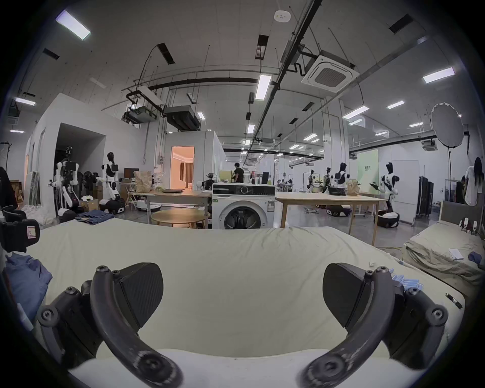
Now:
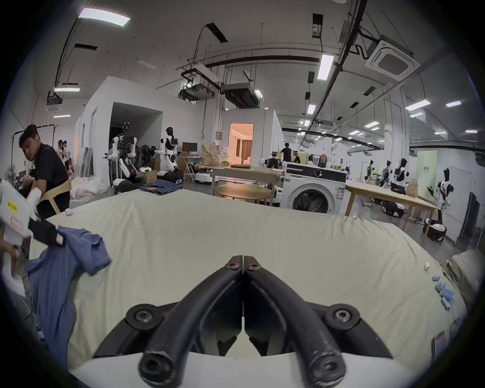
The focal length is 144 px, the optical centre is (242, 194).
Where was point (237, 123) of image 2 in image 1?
[179, 147]
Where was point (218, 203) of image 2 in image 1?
[140, 230]
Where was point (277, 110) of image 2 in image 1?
[219, 131]
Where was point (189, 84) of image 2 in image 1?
[133, 106]
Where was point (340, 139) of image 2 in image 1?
[281, 154]
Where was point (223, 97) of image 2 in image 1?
[165, 121]
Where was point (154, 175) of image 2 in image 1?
[96, 204]
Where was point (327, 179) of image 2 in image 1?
[255, 195]
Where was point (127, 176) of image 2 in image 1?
[70, 206]
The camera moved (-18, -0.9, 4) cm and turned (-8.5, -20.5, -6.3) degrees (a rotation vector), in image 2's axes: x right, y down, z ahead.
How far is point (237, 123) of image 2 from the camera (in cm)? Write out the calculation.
Same point in image 1: (179, 147)
Lens distortion: too large to triangulate
Estimated depth: about 608.2 cm
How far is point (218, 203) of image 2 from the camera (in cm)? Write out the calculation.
Same point in image 1: (140, 230)
Lens distortion: too large to triangulate
Estimated depth: about 86.5 cm
